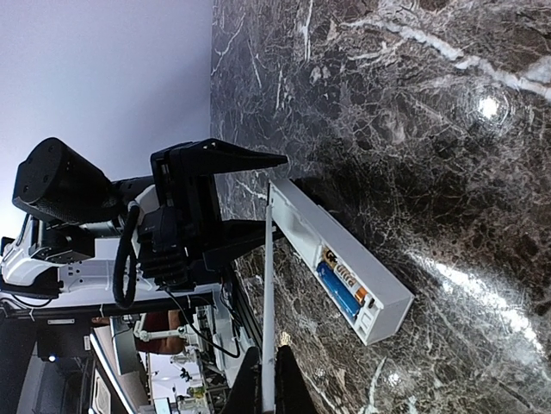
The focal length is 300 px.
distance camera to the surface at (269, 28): 26.4 centimetres.
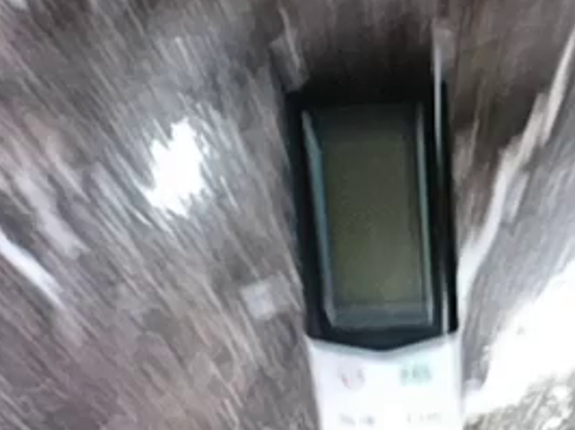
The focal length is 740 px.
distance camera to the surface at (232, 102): 15.0 centimetres.
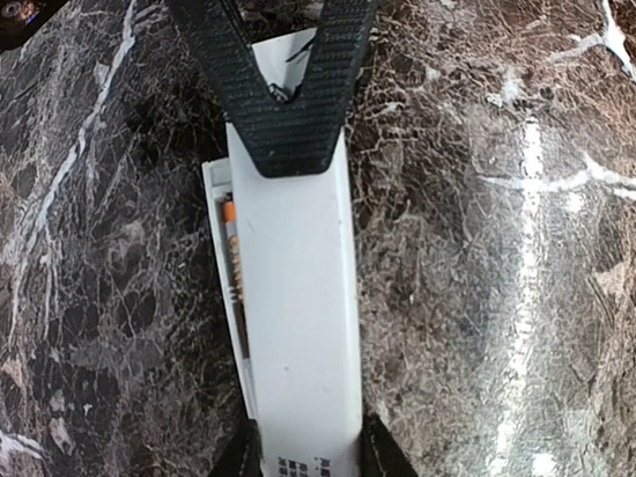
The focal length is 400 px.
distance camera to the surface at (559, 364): 11.5 centimetres.
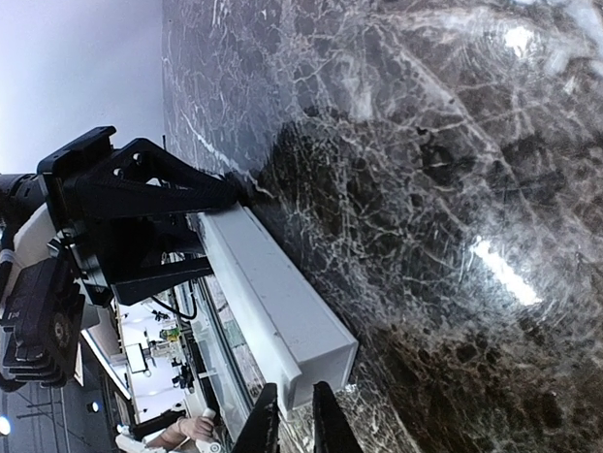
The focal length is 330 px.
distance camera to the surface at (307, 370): 9.3 centimetres.
